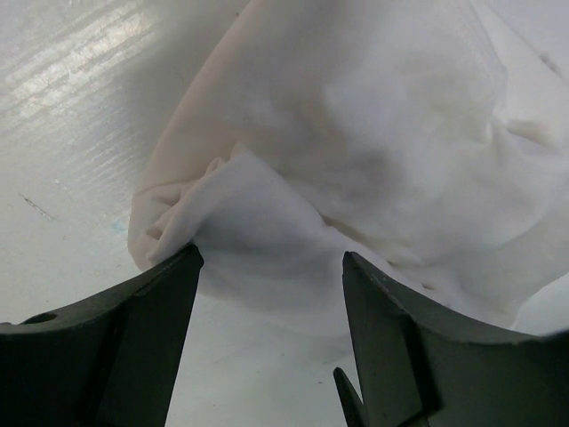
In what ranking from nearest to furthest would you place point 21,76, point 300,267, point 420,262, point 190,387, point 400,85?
point 21,76 → point 400,85 → point 300,267 → point 420,262 → point 190,387

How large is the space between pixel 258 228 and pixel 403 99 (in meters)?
0.09

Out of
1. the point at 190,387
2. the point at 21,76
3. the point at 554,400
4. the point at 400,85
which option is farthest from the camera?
the point at 190,387

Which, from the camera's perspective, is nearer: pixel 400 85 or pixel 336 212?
pixel 400 85

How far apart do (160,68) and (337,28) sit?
0.231 ft

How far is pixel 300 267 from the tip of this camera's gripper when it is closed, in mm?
33

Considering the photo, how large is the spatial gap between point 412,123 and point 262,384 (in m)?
0.20

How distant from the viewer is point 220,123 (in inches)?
5.75

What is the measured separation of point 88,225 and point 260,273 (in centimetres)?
8.4

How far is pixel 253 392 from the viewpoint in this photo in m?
0.25

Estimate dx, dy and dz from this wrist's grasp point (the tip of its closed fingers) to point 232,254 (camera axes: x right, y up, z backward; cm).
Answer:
(-1.8, -0.1, -1.5)

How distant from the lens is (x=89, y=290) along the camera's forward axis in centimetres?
17.8

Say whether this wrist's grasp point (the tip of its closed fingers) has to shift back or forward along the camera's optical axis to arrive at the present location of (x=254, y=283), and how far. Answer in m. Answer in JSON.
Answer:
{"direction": "forward", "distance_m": 0.027}

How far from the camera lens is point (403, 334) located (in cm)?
7.4

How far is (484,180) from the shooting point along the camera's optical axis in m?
0.19

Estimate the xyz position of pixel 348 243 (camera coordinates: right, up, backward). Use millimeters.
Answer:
(35, -14, -184)

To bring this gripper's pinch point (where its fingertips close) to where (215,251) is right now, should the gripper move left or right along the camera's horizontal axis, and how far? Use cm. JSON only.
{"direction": "left", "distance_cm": 2.5}

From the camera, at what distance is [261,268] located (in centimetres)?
17.3

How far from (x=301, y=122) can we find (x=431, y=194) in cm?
8.5

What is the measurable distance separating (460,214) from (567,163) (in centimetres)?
6.0

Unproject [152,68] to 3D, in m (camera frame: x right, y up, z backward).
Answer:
(-0.051, 0.057, -0.134)

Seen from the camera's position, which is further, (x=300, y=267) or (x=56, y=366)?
(x=300, y=267)

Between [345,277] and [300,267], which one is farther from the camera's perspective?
[300,267]

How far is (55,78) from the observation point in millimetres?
128

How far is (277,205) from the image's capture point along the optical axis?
0.16 m

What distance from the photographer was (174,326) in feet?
0.39

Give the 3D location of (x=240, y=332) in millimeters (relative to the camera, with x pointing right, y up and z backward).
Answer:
(-27, -73, -219)
